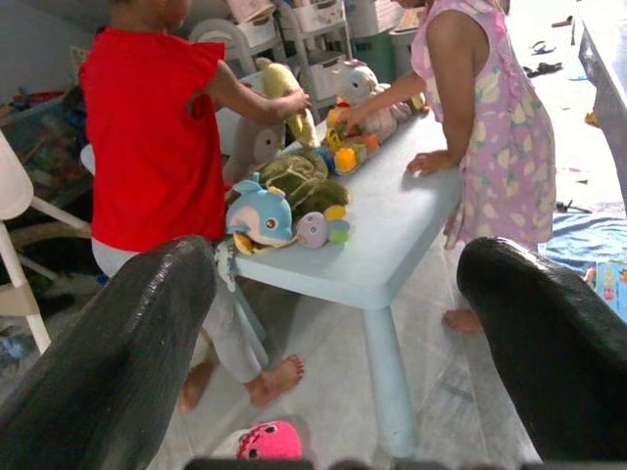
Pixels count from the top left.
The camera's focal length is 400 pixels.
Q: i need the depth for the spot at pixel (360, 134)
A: Depth: 36.3 in.
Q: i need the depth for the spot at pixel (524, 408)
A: Depth: 3.2 in.
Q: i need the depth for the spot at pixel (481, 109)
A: Depth: 26.5 in.
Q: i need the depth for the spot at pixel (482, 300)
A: Depth: 3.7 in.
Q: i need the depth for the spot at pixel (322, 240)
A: Depth: 24.8 in.
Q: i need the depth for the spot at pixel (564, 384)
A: Depth: 2.7 in.
